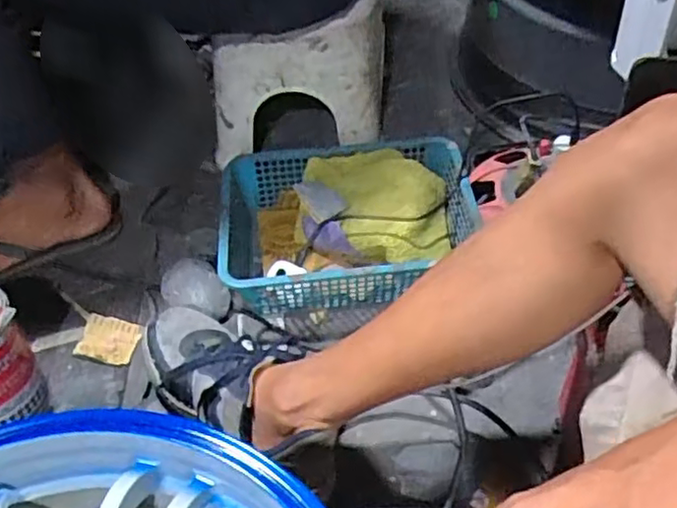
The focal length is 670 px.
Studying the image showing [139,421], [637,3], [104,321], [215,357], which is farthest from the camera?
[104,321]

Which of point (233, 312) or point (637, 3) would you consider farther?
point (233, 312)

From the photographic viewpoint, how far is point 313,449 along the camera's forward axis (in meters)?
0.595

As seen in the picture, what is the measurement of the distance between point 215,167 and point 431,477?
52.0 centimetres

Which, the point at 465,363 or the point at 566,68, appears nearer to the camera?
the point at 465,363

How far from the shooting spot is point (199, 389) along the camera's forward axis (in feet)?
2.123

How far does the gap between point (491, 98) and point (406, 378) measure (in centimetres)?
56.7

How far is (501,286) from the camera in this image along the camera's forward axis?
49.9 centimetres

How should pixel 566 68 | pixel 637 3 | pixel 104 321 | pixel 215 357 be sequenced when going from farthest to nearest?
pixel 566 68 → pixel 104 321 → pixel 215 357 → pixel 637 3

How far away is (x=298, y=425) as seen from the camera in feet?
1.928

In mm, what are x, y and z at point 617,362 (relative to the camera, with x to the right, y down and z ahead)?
(222, 87, 535)

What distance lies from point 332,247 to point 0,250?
39.8 centimetres

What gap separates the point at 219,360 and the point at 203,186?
34.7cm

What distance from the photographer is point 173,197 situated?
35.56 inches

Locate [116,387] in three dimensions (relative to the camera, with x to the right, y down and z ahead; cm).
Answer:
(-24.1, 14.5, 72.8)

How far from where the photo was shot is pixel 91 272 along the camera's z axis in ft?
2.712

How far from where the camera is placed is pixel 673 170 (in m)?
0.432

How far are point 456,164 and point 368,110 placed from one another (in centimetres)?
13.9

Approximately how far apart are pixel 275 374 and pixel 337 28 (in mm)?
413

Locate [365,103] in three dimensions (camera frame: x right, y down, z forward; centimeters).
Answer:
(3.5, -19.4, 86.8)

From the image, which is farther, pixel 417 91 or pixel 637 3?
pixel 417 91

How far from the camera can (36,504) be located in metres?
0.512

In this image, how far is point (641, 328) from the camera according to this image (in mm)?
517
